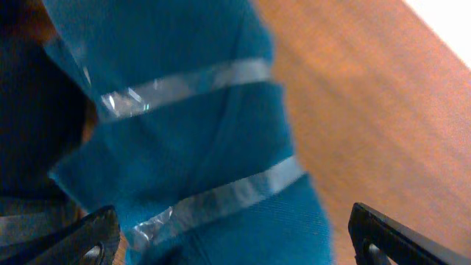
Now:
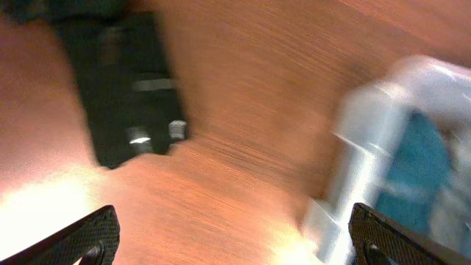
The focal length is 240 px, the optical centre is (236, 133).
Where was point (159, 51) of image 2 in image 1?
[64, 134]
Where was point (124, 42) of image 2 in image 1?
out of view
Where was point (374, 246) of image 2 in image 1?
on the gripper
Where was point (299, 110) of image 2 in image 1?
out of view
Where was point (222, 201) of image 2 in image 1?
out of view
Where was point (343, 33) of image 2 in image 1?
[385, 172]
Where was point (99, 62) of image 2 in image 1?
out of view
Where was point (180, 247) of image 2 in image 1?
out of view
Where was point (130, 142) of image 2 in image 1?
out of view
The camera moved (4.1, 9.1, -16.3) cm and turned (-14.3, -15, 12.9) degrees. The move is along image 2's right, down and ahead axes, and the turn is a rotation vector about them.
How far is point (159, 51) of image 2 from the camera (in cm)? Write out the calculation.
Match in image 1: (64, 134)
Lens distortion: small
Corrected for the turn = (64, 134) rotated by (14.3, 15, -12.9) degrees = (142, 105)
Disparity in y = 105 − 51 = 54 px
Pixels from centre = 105 − 133 = -28 px
Depth = (focal length × move down − pixels from centre × move ahead) / disparity = (240 × 9.1 − (-28) × (-16.3)) / 54 = (2184 − 456.4) / 54 = 1727.6 / 54 = 32.0 cm
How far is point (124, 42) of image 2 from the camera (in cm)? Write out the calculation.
Match in image 1: out of view, so can't triangulate
Estimated depth ≈ 30.5 cm
